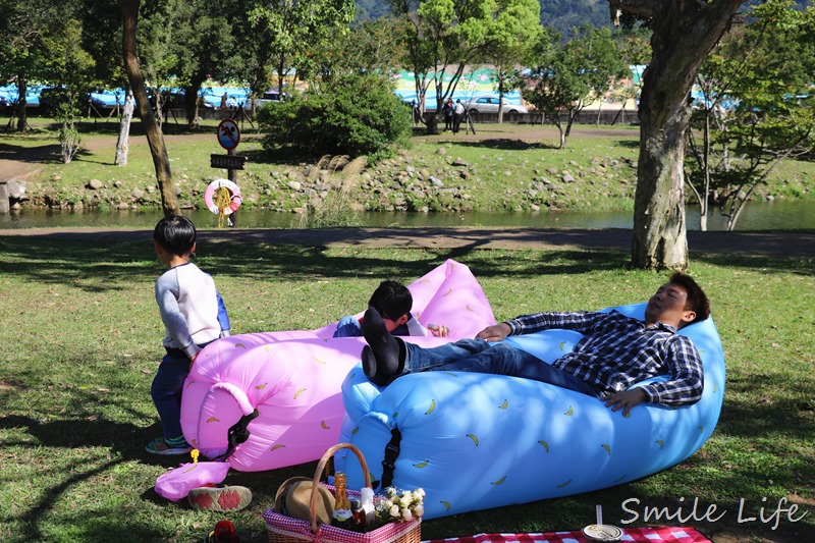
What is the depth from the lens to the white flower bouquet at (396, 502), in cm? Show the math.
Edge pixels: (374, 505), (424, 505)
Actual size parallel to the image plane ≈ 19.8 cm
Apparent size = 424 − 374 = 50 px
Focal length ≈ 810 px
Distance from the camera = focal length × actual size / apparent size = 810 × 19.8 / 50 = 320.8 cm
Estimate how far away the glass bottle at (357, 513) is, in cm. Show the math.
Edge pixels: (355, 500), (362, 532)
Actual size parallel to the image plane ≈ 13.0 cm
Apparent size = √((362 − 355)² + (532 − 500)²) = 33 px
Distance from the camera = focal length × actual size / apparent size = 810 × 13.0 / 33 = 319.1 cm
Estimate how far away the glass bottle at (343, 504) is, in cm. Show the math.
Edge pixels: (344, 473), (344, 528)
Actual size parallel to the image plane ≈ 22.1 cm
Apparent size = 528 − 473 = 55 px
Distance from the camera = focal length × actual size / apparent size = 810 × 22.1 / 55 = 325.5 cm
